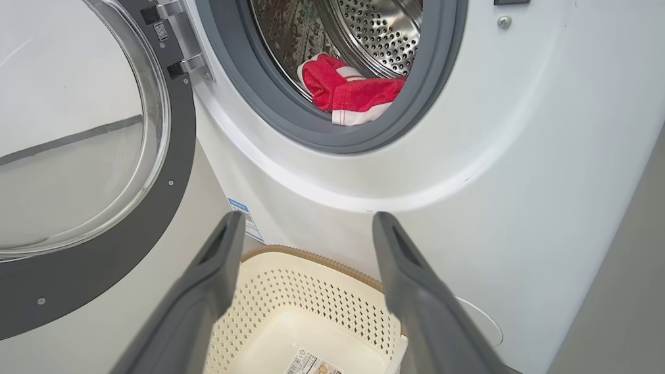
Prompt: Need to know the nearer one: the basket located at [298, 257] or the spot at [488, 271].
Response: The spot at [488, 271] is in front.

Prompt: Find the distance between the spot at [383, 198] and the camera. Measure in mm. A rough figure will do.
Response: Maybe 407 mm.

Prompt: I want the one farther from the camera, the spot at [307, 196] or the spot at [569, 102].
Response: The spot at [307, 196] is further.

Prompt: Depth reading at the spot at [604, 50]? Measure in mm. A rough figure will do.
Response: I'd estimate 195 mm.

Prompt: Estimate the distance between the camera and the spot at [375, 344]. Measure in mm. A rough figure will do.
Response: Maybe 503 mm.

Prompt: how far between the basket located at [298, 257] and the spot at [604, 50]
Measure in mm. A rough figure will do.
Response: Close to 427 mm.

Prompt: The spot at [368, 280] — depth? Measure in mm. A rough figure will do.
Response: It's about 447 mm away.

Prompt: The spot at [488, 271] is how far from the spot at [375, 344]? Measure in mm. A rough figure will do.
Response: About 226 mm.

